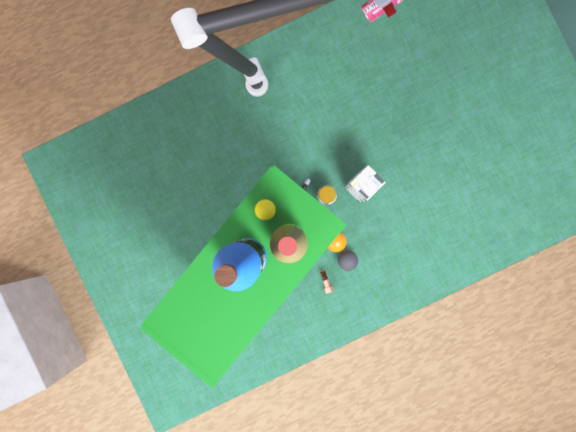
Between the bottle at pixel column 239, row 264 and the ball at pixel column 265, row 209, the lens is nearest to the bottle.
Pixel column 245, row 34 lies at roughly 254cm from the camera.
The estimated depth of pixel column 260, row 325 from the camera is 97cm.
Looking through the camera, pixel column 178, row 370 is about 166cm away.
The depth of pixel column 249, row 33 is 254cm.
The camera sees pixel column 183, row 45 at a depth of 103cm.
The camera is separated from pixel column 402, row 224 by 164cm.
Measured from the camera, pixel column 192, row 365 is 97cm away.
